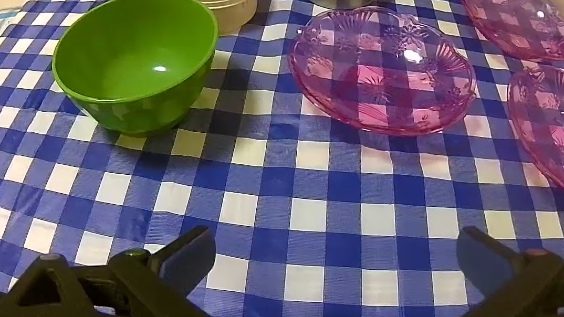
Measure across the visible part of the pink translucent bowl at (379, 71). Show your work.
Real span ~ 18.6 cm
Opposite edges: (292, 47), (473, 95)
Apparent span = sqrt((473 - 292)**2 + (95 - 47)**2) = 187 px
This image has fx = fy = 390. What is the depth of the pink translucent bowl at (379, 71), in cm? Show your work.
Depth = focal length * real span / apparent span = 390 * 18.6 / 187 = 38.8 cm
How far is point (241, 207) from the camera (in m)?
0.296
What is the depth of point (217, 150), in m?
0.326
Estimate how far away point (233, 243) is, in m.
0.275
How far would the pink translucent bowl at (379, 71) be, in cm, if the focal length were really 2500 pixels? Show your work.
Depth = focal length * real span / apparent span = 2500 * 18.6 / 187 = 248.7 cm
